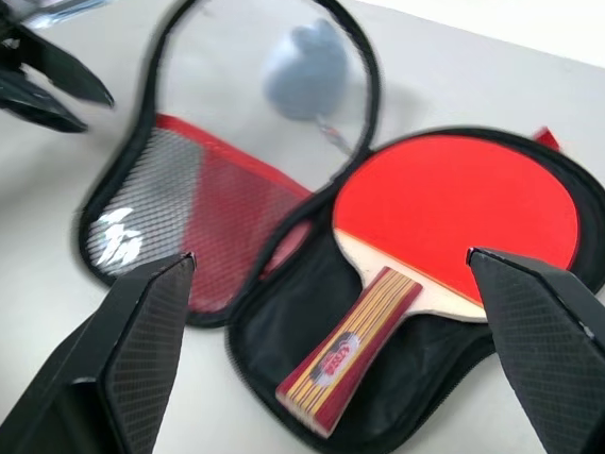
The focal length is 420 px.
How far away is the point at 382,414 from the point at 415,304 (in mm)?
57

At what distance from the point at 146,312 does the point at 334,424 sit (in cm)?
14.6

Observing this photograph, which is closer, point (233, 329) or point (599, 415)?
point (599, 415)

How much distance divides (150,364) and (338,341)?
144 mm

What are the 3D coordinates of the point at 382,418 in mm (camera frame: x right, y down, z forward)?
(38, 92, 201)

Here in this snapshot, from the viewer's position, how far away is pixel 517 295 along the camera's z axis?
0.280 feet

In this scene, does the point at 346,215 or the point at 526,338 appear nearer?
the point at 526,338

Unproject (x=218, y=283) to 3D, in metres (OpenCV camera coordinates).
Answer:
(-0.051, 0.034, 0.255)

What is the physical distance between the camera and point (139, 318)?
0.070m

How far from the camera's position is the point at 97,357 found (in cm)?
6.1

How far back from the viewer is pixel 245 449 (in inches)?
8.34

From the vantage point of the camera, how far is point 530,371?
82 mm

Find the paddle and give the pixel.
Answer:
[463, 201]

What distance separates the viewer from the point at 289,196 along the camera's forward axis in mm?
288

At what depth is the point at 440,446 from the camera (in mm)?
203

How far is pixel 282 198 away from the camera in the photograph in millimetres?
287

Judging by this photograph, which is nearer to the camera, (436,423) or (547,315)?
(547,315)

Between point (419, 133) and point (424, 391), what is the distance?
18.5 cm
